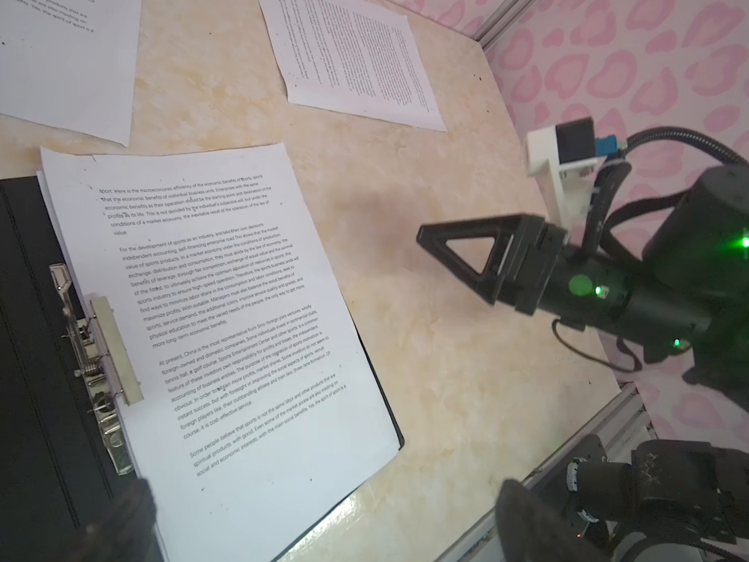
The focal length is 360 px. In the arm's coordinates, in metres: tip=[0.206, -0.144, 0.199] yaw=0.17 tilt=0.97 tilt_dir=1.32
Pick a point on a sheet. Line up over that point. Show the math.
Sheet: pixel (17, 46)
Going straight down, the gripper lands at: (176, 473)
Error right in the image ≈ -0.154 m
Error up in the image ≈ 0.283 m
Image right, in the arm's axes = (cos(yaw), sin(yaw)) = (cos(0.17), sin(0.17)) = (0.986, 0.169)
Image up, in the arm's axes = (-sin(yaw), cos(yaw)) = (-0.169, 0.986)
Move = error right · image right + error up · image up = -0.154 · (0.986, 0.169) + 0.283 · (-0.169, 0.986) = (-0.200, 0.253) m
Goal = tip + move = (0.206, -0.144) + (-0.200, 0.253) = (0.006, 0.109) m
Length of the move = √((-0.200)² + 0.253²) = 0.323 m
Lined up to begin with (within 0.02 m)? 0.323 ≥ 0.02, so no
